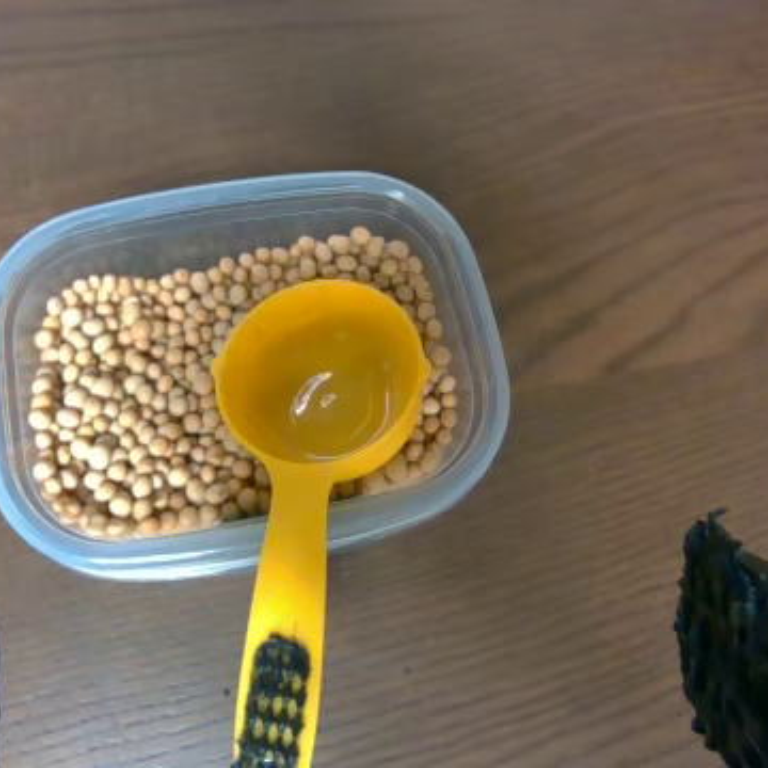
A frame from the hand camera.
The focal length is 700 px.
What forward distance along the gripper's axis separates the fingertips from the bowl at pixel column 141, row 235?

158 millimeters.

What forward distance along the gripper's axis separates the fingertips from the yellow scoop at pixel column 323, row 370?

144 millimeters.

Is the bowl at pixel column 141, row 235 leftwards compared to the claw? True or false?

True.

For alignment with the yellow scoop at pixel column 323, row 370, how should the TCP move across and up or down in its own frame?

Right 4 millimeters, down 24 millimeters.

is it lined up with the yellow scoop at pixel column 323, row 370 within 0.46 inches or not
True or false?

False.

